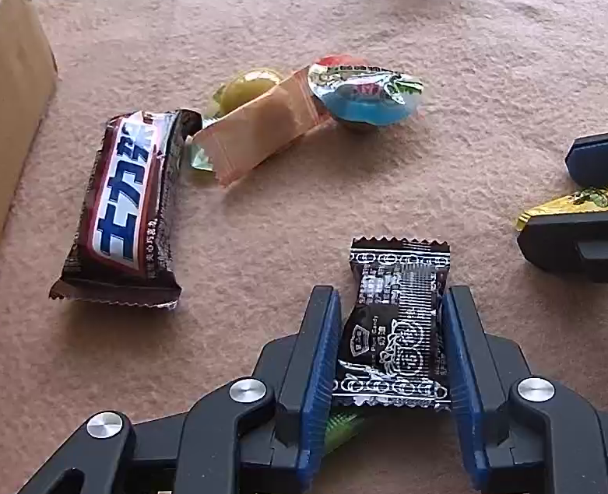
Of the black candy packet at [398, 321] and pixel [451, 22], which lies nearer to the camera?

black candy packet at [398, 321]

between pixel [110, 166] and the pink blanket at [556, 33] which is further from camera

pink blanket at [556, 33]

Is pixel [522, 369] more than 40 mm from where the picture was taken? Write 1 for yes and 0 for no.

1

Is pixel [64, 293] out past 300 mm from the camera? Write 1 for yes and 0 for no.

0

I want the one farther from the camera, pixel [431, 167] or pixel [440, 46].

pixel [440, 46]

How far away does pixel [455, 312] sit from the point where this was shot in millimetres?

105

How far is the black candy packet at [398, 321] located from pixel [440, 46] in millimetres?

133

